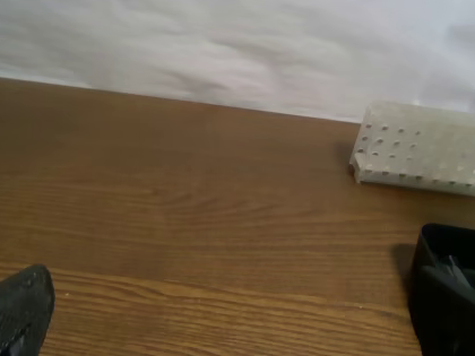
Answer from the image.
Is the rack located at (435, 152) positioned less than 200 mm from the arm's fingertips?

no

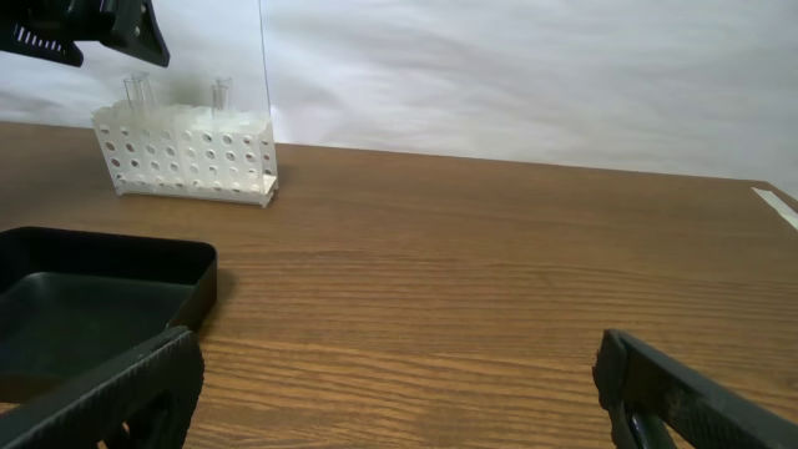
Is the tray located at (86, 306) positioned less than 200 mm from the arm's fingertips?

no

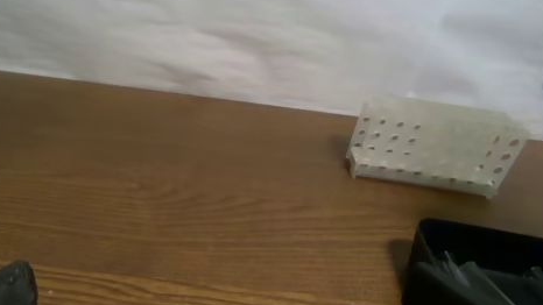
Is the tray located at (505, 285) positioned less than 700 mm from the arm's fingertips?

yes

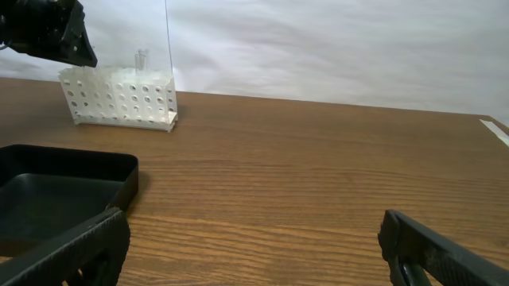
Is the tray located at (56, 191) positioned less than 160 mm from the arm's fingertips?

no

